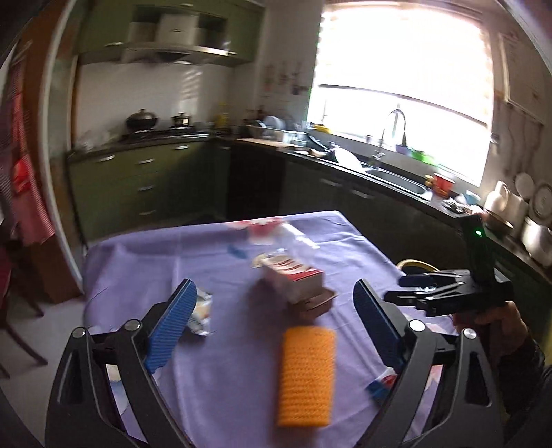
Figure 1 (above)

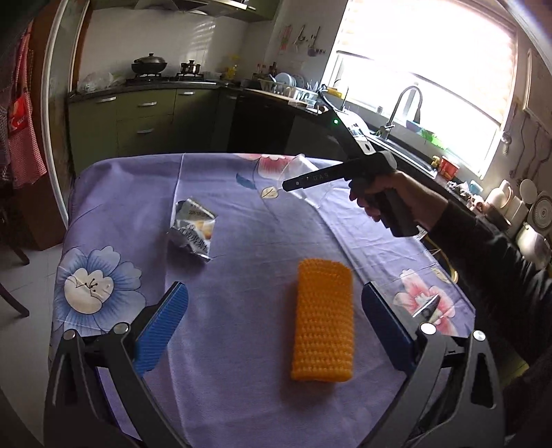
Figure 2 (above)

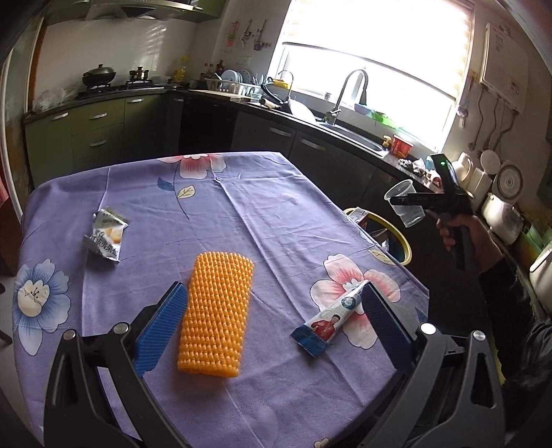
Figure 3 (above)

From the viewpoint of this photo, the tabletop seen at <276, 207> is 403 mm away.
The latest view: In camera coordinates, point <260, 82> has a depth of 1420 mm.
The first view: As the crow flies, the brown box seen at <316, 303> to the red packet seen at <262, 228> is 252 mm.
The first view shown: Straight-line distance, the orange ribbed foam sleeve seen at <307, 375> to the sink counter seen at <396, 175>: 1272 mm.
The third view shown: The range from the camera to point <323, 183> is 946 mm.
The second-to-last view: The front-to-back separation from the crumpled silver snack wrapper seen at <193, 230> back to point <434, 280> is 88 mm.
